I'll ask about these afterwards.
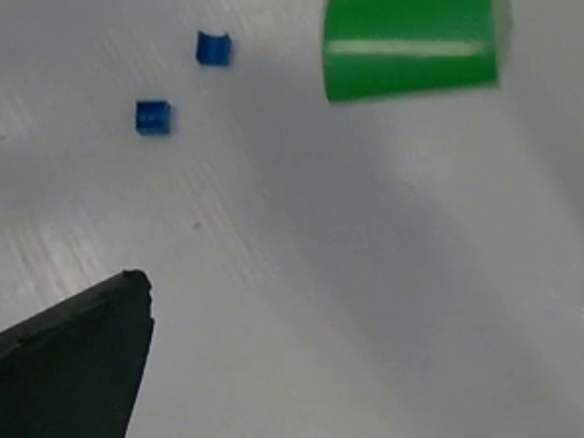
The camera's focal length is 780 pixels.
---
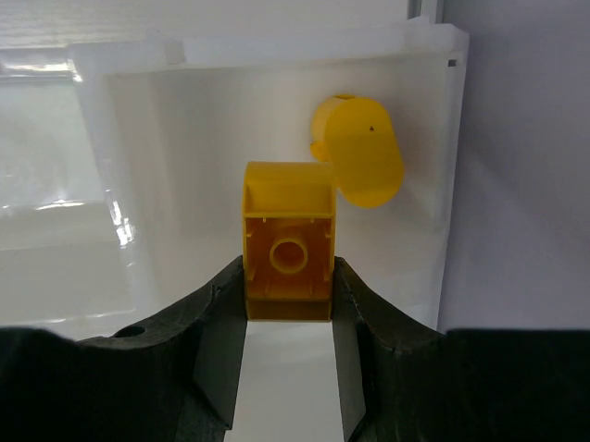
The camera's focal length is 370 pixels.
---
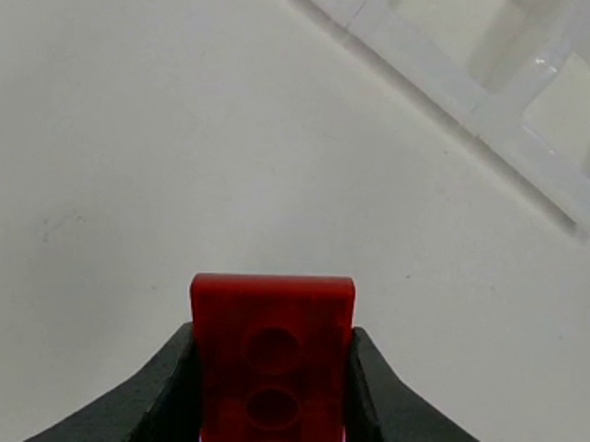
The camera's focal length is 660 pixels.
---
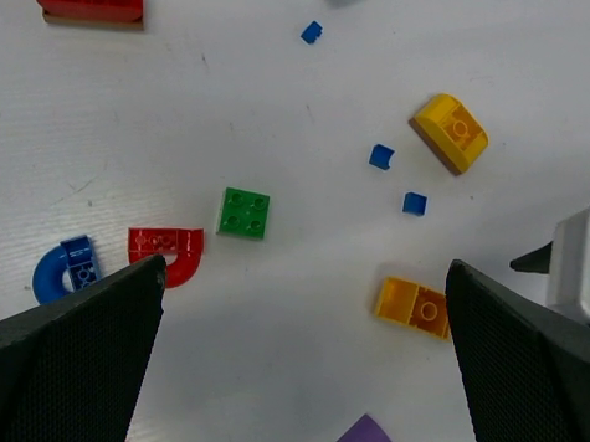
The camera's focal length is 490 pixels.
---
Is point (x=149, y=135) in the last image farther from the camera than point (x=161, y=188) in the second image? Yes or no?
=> Yes.
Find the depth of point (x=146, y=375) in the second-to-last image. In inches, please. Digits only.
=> 4.3
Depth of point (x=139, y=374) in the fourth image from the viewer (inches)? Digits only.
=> 5.3
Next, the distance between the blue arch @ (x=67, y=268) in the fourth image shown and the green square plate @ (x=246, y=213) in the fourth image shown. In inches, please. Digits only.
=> 4.7
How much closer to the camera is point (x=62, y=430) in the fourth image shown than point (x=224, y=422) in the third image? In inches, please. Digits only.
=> 1.7
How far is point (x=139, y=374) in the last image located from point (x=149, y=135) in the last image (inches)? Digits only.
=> 9.6
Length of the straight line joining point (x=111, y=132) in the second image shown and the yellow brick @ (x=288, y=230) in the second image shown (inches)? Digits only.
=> 5.7
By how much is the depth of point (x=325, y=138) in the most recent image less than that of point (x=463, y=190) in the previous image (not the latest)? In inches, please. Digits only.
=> 3.8
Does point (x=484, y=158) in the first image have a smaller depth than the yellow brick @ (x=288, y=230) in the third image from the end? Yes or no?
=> No.
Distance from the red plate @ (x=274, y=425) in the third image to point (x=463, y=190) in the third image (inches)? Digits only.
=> 14.7
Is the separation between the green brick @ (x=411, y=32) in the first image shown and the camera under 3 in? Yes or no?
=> No.
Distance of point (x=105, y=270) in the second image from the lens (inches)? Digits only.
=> 9.5
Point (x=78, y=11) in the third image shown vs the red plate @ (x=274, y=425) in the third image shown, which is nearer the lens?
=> red plate @ (x=274, y=425) in the third image shown
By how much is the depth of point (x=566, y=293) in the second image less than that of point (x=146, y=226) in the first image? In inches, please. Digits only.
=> 9.3
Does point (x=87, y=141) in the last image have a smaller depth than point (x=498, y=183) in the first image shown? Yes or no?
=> Yes.
